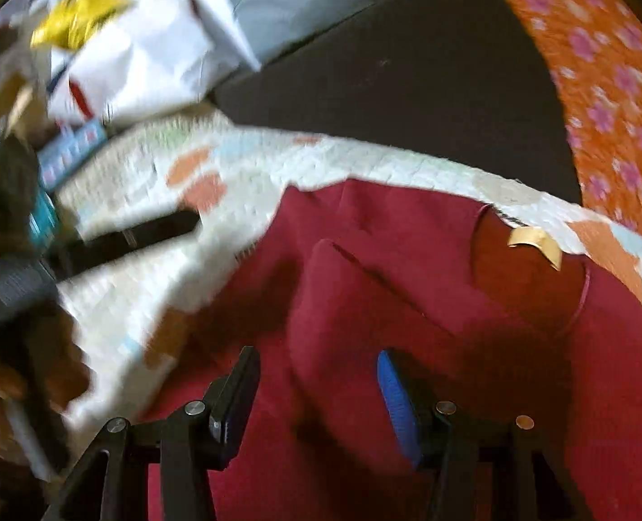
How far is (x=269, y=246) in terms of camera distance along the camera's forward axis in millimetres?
191

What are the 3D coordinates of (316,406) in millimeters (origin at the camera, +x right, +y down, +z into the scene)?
(-2, 68, 118)

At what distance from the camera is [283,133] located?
326 millimetres

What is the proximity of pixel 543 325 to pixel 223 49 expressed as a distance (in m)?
0.691

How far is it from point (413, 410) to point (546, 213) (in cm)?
22.2

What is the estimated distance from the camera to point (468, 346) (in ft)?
0.370

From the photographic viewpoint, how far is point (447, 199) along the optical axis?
0.188 meters

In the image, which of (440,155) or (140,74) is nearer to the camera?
(440,155)

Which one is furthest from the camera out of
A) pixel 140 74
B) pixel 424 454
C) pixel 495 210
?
pixel 140 74

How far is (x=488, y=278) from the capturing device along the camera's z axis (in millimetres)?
144

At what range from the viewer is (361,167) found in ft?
0.806

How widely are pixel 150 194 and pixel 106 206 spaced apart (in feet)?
0.311

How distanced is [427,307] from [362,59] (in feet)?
0.984

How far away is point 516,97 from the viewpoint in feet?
0.623

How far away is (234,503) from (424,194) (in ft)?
0.757

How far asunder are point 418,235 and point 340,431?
0.406 feet

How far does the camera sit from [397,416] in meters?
0.076

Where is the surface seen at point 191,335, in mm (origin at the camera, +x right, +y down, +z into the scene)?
(-90, 51, 174)

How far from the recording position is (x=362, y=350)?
0.126m

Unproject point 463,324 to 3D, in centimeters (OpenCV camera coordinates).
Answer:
(6.9, 3.0, 12.0)

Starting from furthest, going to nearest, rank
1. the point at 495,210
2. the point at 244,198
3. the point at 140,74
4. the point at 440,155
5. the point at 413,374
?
1. the point at 140,74
2. the point at 440,155
3. the point at 244,198
4. the point at 495,210
5. the point at 413,374

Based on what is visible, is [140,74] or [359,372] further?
[140,74]
